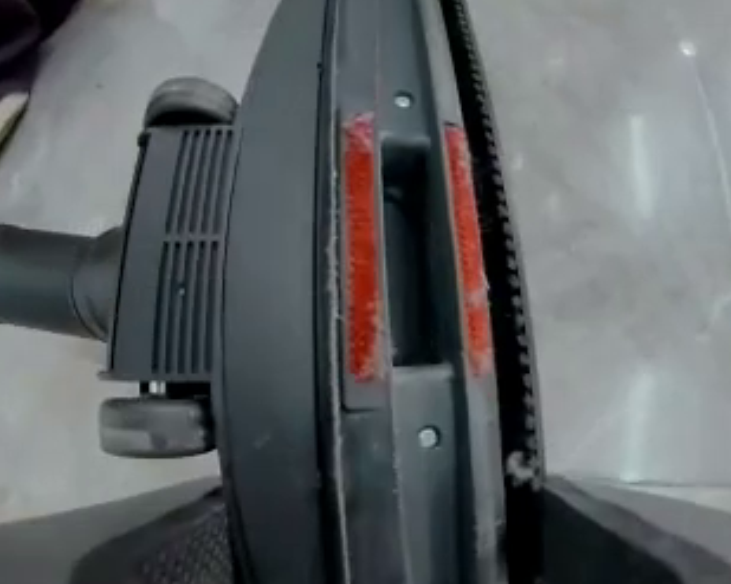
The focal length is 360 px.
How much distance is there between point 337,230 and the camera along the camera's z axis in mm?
97

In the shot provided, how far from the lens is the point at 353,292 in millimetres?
93

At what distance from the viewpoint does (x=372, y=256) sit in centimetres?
9.5

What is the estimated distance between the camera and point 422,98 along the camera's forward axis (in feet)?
0.356

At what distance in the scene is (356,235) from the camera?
9.6 centimetres
